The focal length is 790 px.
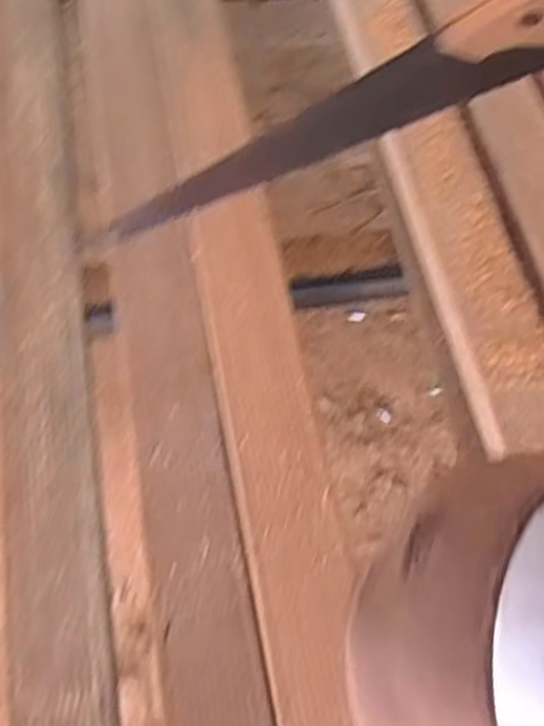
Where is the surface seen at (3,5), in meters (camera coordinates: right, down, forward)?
(-0.282, -0.370, 0.790)

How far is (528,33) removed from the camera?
0.363m

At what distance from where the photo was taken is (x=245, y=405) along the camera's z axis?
2.066 ft

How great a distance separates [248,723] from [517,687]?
0.354 m

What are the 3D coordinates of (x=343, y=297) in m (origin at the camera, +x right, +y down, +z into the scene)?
(0.084, -0.079, 0.933)

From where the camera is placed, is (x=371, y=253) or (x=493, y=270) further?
(x=371, y=253)

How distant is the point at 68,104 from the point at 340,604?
496 mm

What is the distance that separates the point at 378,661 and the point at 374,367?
1.394 metres

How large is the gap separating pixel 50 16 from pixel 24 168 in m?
0.179

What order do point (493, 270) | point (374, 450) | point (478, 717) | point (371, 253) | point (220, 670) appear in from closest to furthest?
point (478, 717) → point (220, 670) → point (493, 270) → point (371, 253) → point (374, 450)

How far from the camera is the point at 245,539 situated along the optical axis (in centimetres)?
59.5

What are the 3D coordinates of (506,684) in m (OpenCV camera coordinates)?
(0.067, 0.088, 0.246)

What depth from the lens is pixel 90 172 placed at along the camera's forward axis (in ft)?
2.310

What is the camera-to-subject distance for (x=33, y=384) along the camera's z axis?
63.8 cm

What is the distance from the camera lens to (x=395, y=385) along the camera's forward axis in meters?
1.650

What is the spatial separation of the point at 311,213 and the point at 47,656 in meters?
0.450

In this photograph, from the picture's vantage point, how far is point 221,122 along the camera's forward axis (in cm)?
74.6

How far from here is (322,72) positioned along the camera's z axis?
2047mm

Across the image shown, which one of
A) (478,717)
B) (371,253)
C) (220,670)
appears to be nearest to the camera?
(478,717)

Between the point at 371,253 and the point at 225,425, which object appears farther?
the point at 371,253

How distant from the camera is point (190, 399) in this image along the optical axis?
2.056 ft

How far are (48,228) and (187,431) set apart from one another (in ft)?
0.728

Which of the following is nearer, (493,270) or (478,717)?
(478,717)
